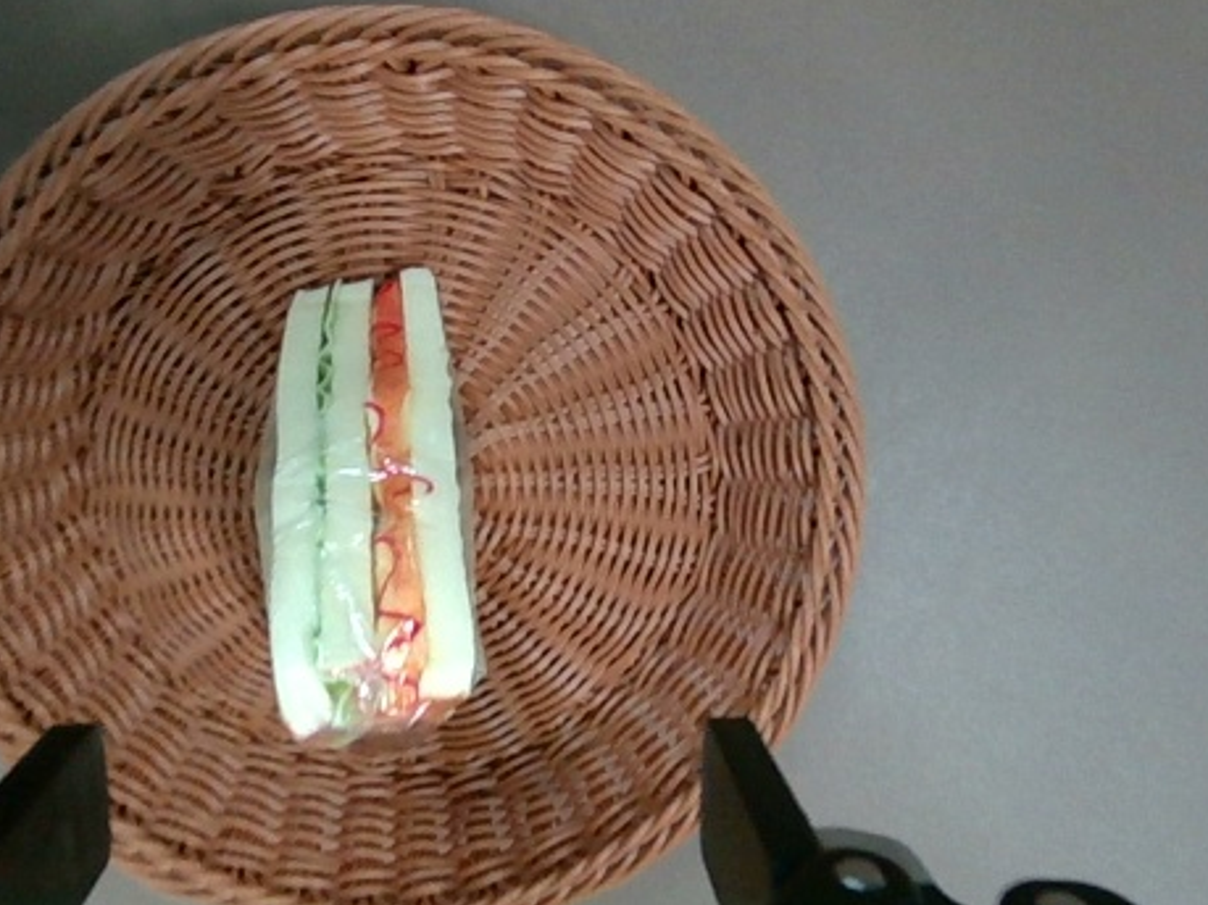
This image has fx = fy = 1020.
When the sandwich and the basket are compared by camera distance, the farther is the basket.
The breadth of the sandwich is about 5.6 cm.
